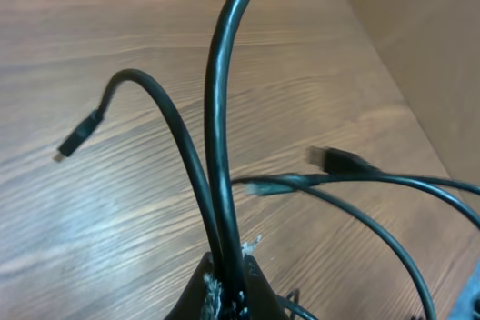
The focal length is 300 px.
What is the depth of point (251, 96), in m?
0.516
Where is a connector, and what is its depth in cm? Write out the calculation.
Position in the image: (85, 127)
Endpoints: (55, 159), (99, 114)
Span in the image = sqrt((99 - 55)^2 + (159 - 114)^2) = 63 px
Physical span ≈ 7.3 cm
Depth = focal length * physical span / span in the image = 300 * 7.3 / 63 = 34.8 cm
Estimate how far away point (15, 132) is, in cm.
32.2
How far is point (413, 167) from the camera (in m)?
0.693
